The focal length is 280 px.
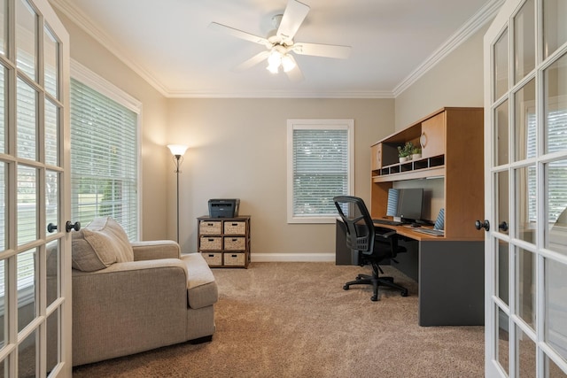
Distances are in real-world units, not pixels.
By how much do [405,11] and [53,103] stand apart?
8.01ft

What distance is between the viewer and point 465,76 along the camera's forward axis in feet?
8.30

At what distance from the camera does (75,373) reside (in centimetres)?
160

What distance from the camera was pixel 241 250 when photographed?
368 centimetres

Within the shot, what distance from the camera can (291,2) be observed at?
67.0 inches

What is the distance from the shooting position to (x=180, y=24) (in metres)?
2.37

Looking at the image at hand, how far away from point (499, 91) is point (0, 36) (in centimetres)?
204

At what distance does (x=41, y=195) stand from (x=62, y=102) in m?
0.51

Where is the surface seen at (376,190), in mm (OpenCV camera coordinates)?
(1298, 25, 3904)

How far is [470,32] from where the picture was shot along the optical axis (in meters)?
2.42

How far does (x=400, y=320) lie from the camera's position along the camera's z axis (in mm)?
2254

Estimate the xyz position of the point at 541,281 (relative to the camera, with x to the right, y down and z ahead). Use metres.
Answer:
(0.92, 0.33, 0.99)

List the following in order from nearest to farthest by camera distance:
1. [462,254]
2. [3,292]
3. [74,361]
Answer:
1. [3,292]
2. [74,361]
3. [462,254]

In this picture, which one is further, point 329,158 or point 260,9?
point 329,158

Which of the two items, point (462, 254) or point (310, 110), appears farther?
point (310, 110)

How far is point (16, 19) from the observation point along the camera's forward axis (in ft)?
3.40

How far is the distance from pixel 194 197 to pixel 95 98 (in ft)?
6.04

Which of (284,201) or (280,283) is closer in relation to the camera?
(280,283)

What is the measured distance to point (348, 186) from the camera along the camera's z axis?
409 centimetres

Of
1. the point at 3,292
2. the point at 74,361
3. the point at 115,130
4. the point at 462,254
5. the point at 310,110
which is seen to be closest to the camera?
the point at 3,292

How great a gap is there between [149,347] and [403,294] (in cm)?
225

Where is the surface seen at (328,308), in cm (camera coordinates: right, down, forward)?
(40, 106, 247)

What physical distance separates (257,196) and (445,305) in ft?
8.69
